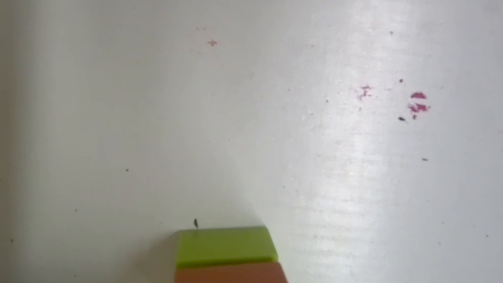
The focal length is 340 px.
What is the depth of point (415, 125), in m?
0.120
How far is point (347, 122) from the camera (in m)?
0.118
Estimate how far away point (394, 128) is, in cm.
12.0
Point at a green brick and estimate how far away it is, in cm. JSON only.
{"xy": [214, 246], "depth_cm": 10.9}
